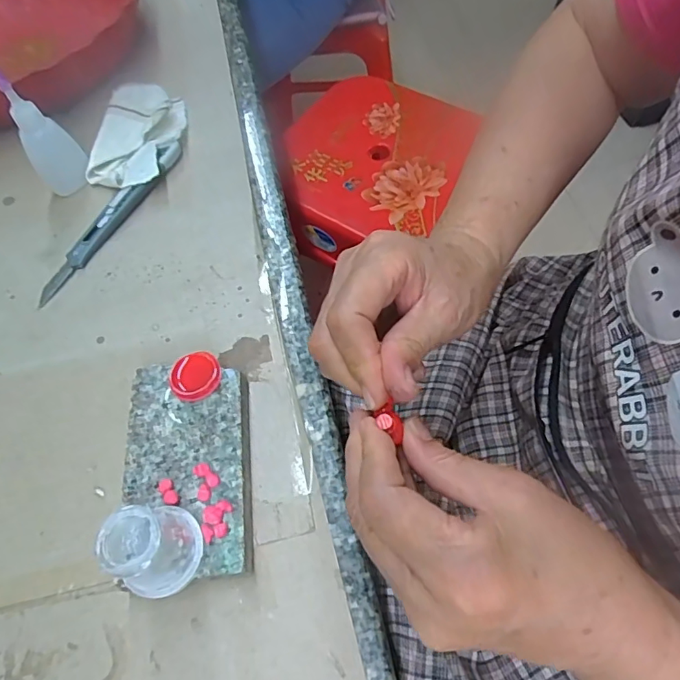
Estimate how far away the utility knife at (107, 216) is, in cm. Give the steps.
Edge pixels: (182, 139), (39, 298)
True span across the view ≈ 14.9 cm
Apparent span = √((182 − 39)² + (298 − 139)²) = 214 px
Focal length ≈ 500 px
Depth = focal length × true span ÷ apparent span = 500 × 14.9 ÷ 214 = 34.8 cm
